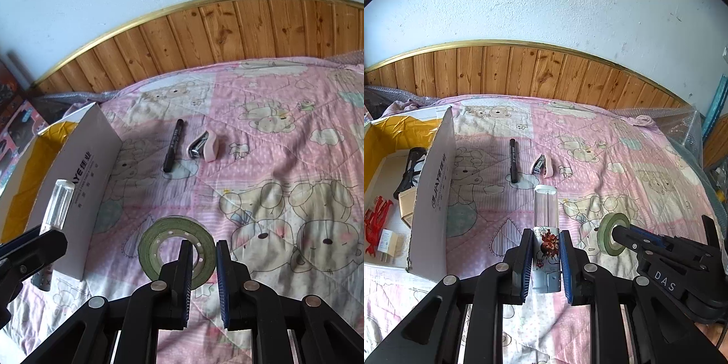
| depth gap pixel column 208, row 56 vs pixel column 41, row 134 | 0.09 m |
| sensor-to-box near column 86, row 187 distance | 0.32 m |
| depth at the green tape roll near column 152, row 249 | 0.12 m |
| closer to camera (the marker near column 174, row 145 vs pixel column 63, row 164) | pixel column 63, row 164 |
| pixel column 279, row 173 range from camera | 0.26 m |
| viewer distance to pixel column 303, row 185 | 0.24 m |
